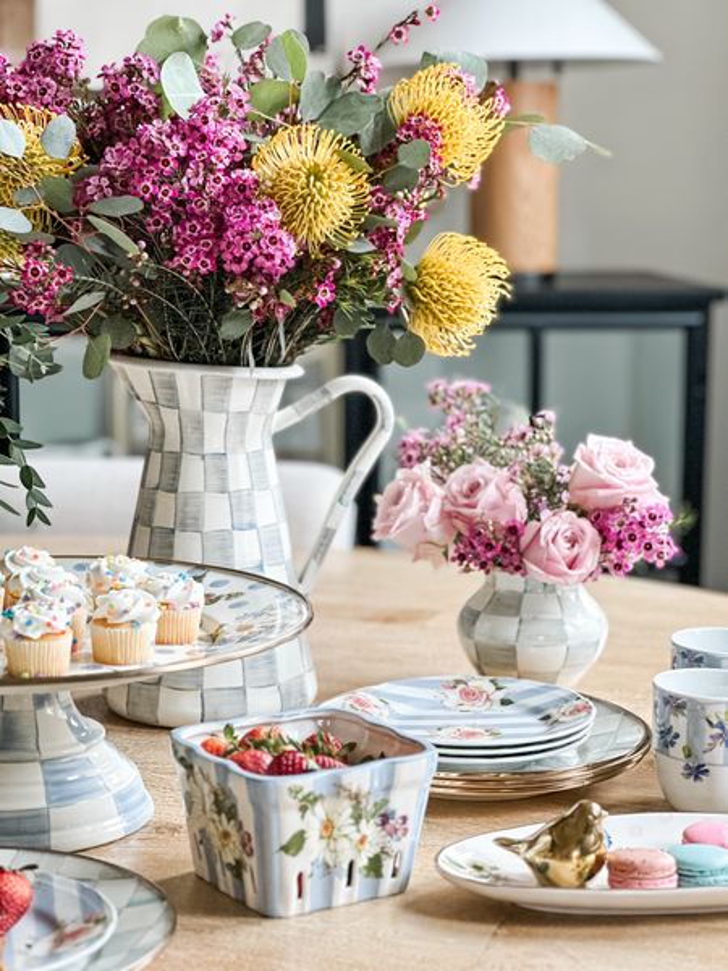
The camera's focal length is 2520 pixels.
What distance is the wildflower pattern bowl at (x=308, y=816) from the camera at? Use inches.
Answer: 60 in
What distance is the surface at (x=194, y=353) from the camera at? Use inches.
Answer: 73 in
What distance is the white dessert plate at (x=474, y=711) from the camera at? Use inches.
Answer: 72 in
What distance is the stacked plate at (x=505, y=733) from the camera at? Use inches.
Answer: 70 in
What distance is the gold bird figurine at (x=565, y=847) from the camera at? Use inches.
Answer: 60 in
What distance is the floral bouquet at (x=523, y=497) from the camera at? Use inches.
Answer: 75 in
